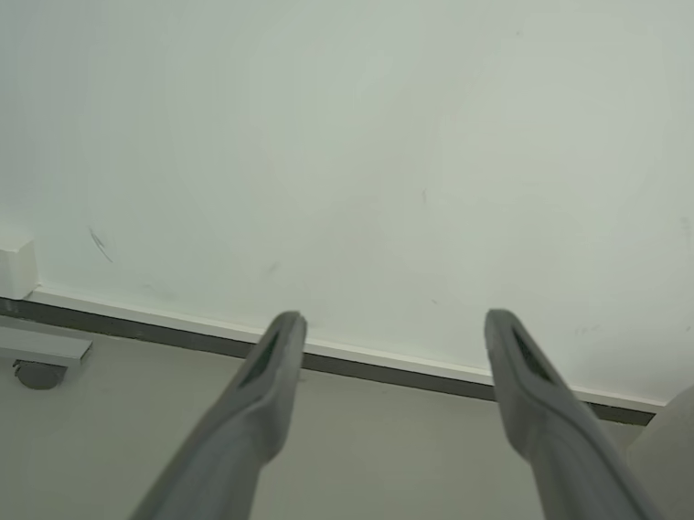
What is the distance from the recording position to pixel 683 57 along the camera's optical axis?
0.551m

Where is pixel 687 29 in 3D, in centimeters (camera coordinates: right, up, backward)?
(43.3, 29.6, -53.7)

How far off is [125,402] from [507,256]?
62.9 cm

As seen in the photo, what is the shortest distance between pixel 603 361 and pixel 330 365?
1.683ft

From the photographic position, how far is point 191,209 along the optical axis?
2.253ft

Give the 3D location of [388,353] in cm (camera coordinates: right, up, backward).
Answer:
(7.6, -16.9, -79.6)

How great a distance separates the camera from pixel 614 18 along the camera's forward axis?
1.768ft

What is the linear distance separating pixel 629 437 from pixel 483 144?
655mm

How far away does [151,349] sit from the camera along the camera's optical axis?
0.783 meters

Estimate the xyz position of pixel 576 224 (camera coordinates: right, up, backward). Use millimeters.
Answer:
(357, 56, -668)

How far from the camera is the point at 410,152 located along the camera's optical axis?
0.632 metres

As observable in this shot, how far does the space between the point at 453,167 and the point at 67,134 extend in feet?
1.752

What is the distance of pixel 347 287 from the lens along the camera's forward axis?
0.737 meters

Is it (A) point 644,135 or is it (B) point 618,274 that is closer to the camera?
(A) point 644,135

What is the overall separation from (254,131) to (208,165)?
3.40 inches

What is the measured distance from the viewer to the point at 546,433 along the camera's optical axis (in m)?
0.069

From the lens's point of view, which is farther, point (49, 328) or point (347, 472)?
point (49, 328)

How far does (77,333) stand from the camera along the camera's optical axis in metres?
0.771

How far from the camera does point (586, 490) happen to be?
5.8 centimetres

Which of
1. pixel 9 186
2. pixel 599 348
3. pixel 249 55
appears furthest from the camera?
pixel 599 348

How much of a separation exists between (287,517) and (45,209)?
1.863ft

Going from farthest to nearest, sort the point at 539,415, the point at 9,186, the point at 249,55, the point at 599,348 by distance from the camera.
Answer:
the point at 599,348
the point at 9,186
the point at 249,55
the point at 539,415

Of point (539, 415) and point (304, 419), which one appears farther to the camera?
point (304, 419)
